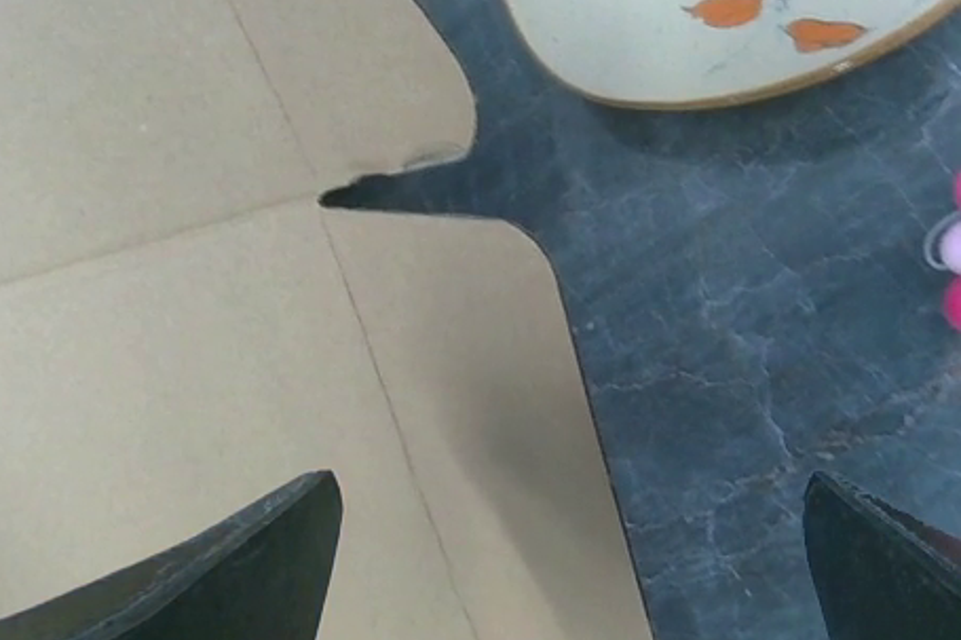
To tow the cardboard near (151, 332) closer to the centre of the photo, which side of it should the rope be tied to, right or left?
right
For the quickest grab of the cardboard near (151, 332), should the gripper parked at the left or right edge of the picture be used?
left
